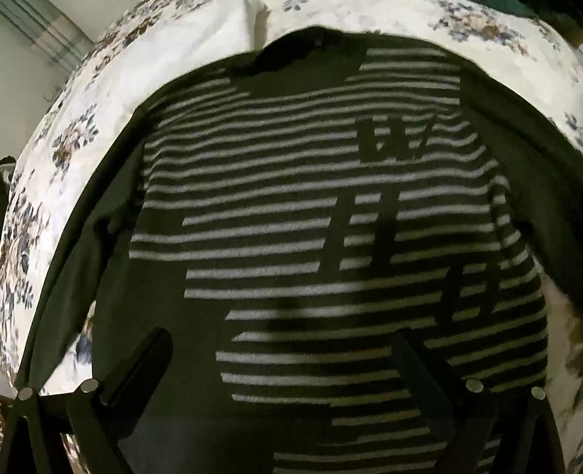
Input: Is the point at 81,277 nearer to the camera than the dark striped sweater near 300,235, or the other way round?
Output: the dark striped sweater near 300,235
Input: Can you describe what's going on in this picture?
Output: A dark long-sleeved top with pale stripes is spread out on a white fabric printed with small dark flowers and leaves. Two black gripper fingers reach in from the lower left and lower right. A bit of plain white cloth shows near the top edge.
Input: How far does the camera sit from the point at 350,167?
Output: 23 cm
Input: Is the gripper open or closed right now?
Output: The gripper is open, with its two fingers well apart.
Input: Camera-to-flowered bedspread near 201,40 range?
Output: 31 cm
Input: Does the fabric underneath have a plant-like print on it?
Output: Yes, it is printed with small flowers and leaves.
